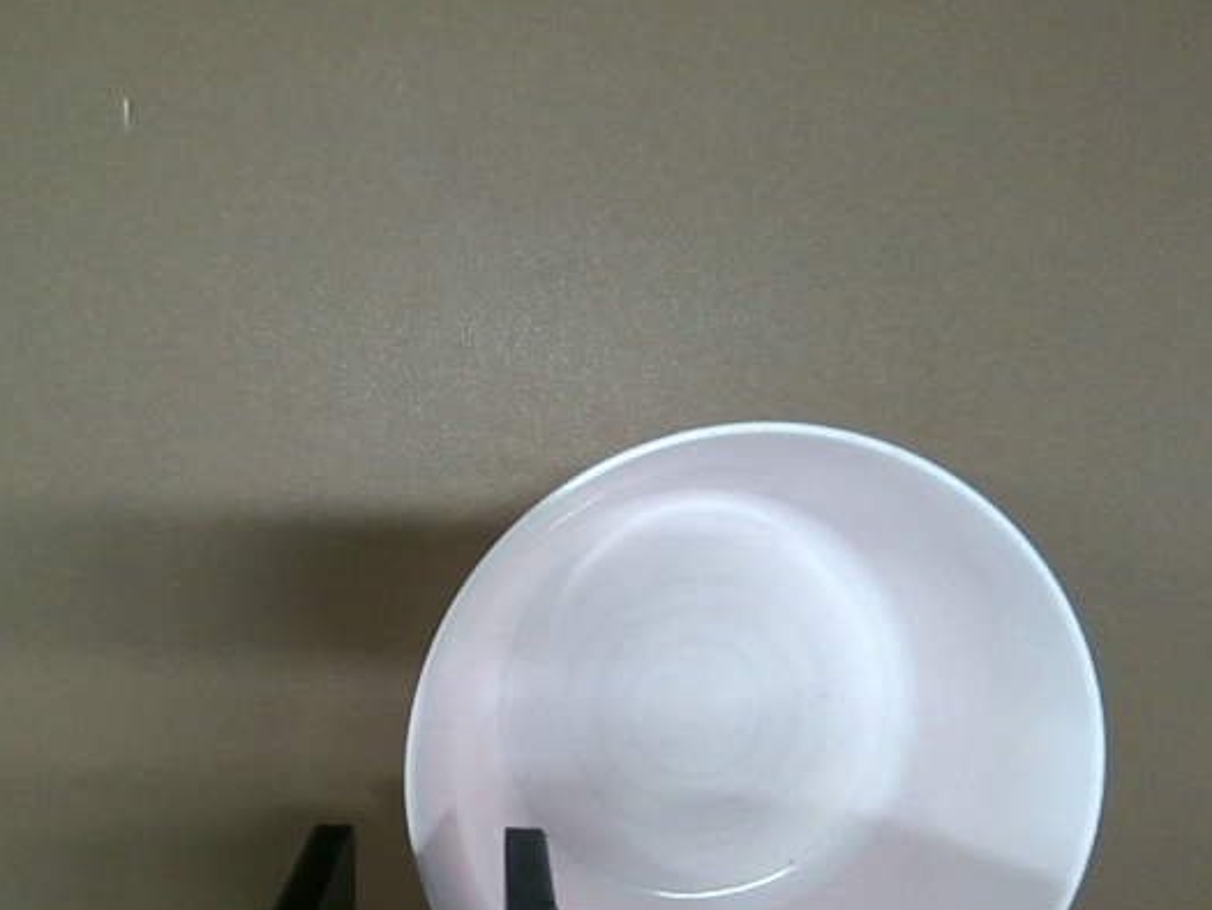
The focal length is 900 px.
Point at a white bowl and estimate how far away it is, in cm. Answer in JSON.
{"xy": [776, 675], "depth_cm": 19.4}
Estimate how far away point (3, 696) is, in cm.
19.5
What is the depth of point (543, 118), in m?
0.182
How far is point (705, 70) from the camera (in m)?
0.181
